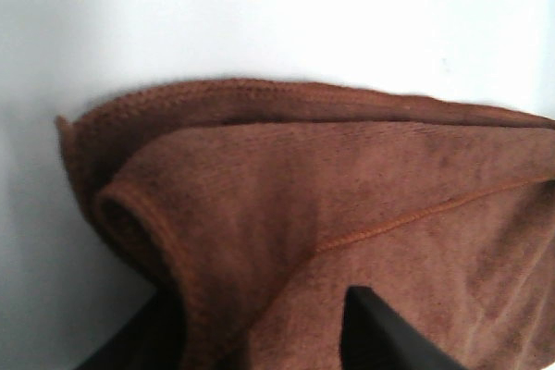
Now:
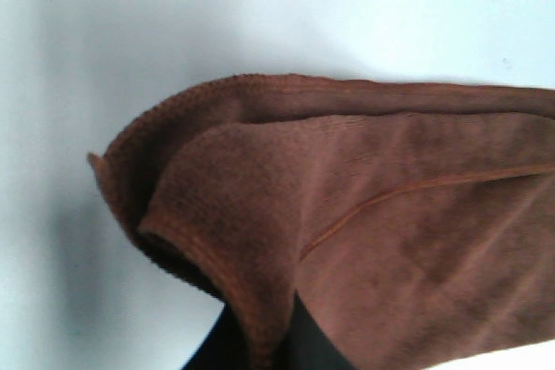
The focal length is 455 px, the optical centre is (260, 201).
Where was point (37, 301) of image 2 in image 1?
out of view
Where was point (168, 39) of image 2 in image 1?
out of view
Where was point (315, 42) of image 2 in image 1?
out of view
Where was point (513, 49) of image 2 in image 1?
[465, 40]
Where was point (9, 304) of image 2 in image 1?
out of view
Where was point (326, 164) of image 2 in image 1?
[255, 167]
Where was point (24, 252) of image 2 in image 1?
out of view
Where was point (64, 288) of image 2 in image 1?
out of view
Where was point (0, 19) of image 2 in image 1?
out of view
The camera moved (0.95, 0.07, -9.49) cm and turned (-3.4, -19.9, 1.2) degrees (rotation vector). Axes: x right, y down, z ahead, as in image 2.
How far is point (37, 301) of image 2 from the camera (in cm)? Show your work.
In image 1: out of view, so can't triangulate
Estimated depth ≈ 19.0 cm
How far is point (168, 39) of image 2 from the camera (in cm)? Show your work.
In image 1: out of view, so can't triangulate
Estimated depth ≈ 18.5 cm
